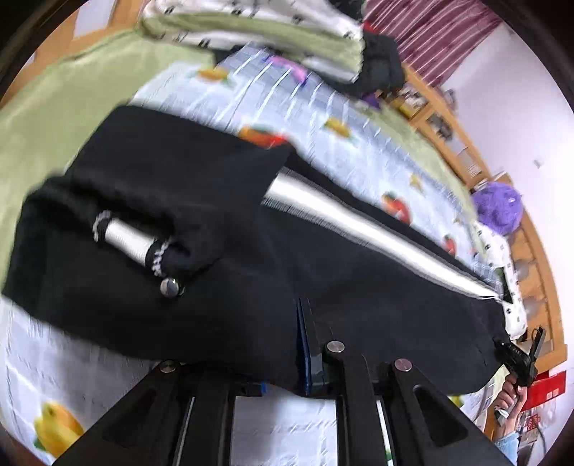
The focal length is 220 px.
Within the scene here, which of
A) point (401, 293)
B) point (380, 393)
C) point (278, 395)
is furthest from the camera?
point (401, 293)

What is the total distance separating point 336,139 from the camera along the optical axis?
334 mm

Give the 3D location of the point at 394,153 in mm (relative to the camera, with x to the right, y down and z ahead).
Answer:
(281, -243, 475)

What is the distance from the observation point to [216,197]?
14.3 cm

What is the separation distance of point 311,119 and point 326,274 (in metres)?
0.282

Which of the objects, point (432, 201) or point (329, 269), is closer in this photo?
point (329, 269)

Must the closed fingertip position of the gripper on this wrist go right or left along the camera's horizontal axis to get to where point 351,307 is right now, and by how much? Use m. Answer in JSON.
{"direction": "right", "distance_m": 0.056}

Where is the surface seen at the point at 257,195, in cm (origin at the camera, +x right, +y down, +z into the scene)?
(-1.9, -4.0, 16.1)

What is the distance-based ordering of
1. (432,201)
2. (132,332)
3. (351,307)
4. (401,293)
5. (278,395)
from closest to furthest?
(132,332) → (278,395) → (351,307) → (401,293) → (432,201)

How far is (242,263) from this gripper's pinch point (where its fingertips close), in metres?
0.036

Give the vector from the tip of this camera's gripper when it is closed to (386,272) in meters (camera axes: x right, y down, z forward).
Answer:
(0.107, -0.010, 0.080)

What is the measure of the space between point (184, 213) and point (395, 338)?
0.205 meters

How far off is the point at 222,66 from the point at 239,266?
42.1 centimetres

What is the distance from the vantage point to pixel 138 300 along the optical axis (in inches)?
3.75

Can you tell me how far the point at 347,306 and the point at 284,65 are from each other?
0.506 meters

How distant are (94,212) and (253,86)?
0.324 metres

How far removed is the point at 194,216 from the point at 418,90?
111.4 centimetres

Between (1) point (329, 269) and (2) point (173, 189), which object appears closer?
(2) point (173, 189)

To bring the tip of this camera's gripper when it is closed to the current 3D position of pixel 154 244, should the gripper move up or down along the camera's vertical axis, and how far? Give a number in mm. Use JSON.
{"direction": "up", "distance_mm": 37}

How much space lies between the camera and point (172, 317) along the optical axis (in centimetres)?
9.8

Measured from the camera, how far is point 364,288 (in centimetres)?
18.8

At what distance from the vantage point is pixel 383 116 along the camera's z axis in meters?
0.662

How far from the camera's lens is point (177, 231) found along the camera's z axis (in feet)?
0.385

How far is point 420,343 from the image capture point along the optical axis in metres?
0.191

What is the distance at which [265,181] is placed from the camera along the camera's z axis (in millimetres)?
171

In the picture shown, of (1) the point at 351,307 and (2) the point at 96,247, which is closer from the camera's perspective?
(2) the point at 96,247

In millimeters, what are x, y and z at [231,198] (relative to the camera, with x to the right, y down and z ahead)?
(-36, -35, 149)
